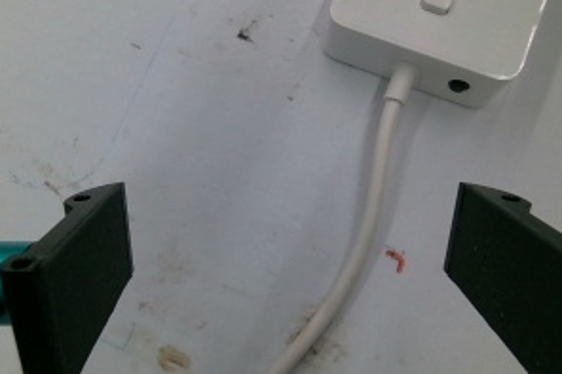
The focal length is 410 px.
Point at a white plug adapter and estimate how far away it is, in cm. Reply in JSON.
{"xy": [449, 23], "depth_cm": 17.7}
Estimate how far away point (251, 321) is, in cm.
19.1
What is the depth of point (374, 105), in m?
0.20
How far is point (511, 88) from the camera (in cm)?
19.9
